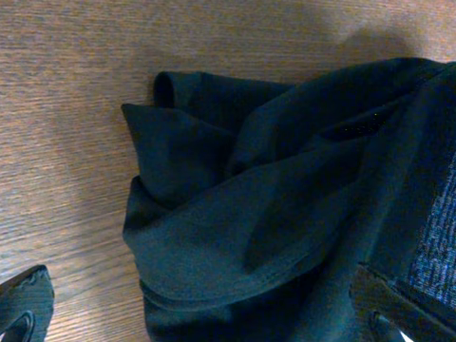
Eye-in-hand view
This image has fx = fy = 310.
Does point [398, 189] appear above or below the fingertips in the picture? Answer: above
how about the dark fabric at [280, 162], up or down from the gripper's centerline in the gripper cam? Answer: up
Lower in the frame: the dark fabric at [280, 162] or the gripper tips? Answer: the gripper tips
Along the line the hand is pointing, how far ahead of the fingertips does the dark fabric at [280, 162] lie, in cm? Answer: about 6.6cm
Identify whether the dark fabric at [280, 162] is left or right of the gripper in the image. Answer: right
